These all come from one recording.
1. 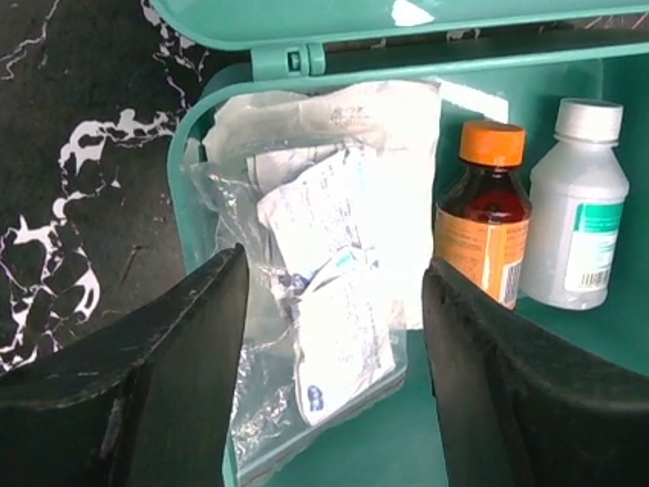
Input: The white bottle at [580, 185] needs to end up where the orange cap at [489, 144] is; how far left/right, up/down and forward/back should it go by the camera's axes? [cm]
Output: 4.5 left, 1.9 up, 0.8 back
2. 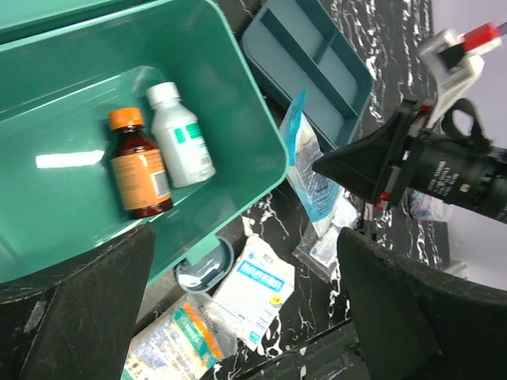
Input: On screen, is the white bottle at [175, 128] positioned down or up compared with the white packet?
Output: up
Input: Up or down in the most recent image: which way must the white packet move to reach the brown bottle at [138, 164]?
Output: up
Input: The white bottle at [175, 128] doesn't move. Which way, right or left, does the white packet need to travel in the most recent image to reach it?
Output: left
